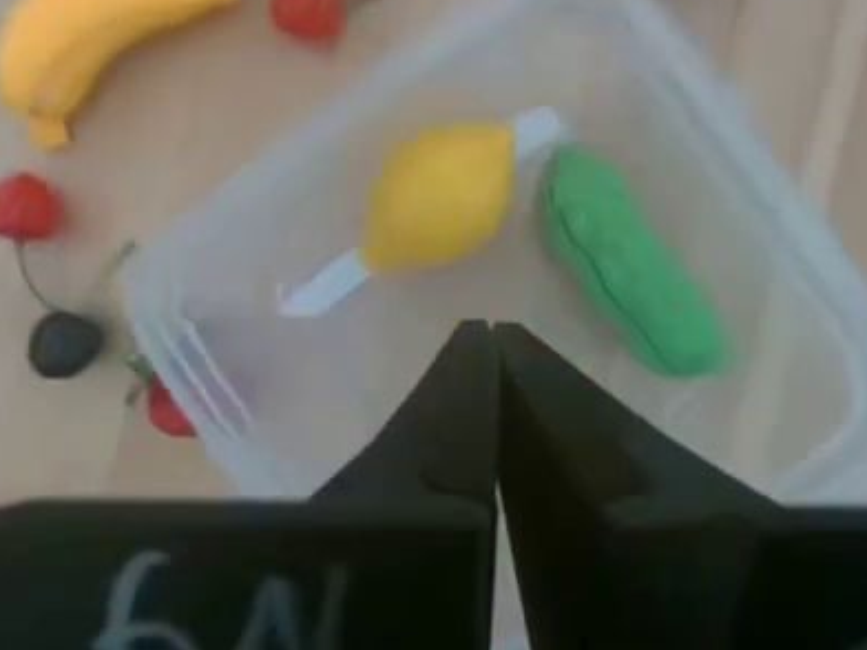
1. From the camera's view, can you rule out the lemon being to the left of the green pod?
No
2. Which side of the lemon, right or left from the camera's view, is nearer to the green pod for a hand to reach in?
Right
